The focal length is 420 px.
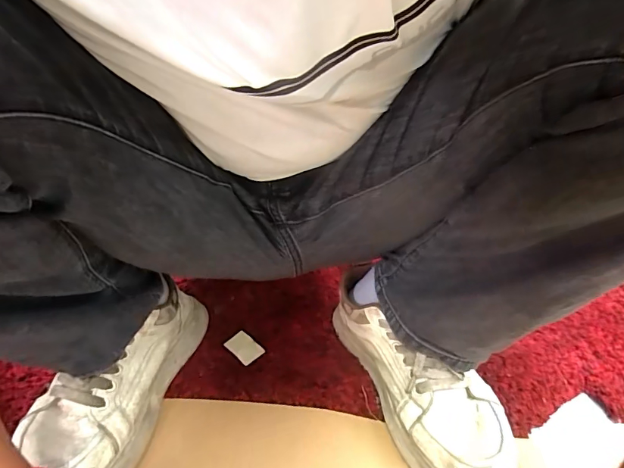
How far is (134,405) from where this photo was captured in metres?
0.405

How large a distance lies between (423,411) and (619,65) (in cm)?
31.8

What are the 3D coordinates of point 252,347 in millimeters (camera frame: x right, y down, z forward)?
(-73, 139, 516)

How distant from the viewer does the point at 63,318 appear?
0.309 metres

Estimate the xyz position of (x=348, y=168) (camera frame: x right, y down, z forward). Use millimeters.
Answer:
(29, -52, 333)

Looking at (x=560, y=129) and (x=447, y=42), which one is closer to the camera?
(x=560, y=129)

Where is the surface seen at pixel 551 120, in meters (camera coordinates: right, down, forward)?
(0.135, -0.064, 0.239)

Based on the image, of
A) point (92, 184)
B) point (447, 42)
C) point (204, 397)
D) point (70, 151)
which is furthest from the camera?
point (204, 397)

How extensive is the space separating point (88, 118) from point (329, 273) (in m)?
0.479

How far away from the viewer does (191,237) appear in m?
0.330

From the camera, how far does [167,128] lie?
270 mm

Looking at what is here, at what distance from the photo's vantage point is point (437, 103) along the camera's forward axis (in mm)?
277

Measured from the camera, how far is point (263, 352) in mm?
512

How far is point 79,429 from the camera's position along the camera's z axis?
376mm

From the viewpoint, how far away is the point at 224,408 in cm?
44.8

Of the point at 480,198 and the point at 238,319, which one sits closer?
the point at 480,198

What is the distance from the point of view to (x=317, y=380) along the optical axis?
0.482m

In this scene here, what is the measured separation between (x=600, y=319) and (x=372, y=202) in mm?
433

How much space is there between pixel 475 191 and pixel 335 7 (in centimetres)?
17.8

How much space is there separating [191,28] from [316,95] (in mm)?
73

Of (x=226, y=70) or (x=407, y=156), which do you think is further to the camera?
(x=407, y=156)

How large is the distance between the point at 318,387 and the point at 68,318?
0.887 feet

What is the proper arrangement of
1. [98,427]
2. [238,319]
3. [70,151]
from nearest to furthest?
1. [70,151]
2. [98,427]
3. [238,319]
